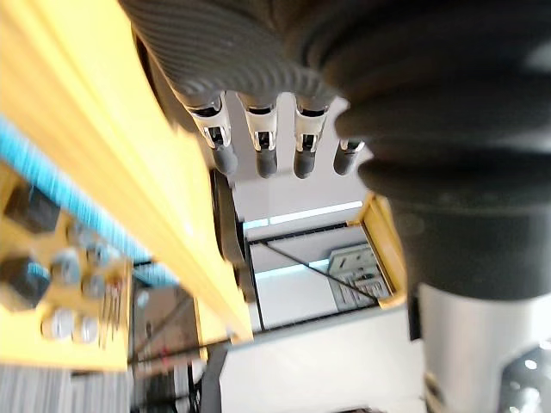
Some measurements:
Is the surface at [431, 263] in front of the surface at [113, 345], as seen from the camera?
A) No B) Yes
B

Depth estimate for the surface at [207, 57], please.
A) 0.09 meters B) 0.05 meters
A

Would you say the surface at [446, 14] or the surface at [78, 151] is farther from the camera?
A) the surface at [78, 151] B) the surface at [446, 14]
A

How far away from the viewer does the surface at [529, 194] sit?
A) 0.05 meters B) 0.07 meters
A

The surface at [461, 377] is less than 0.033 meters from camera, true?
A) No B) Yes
A

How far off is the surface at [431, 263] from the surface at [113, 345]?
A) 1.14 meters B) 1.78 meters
A

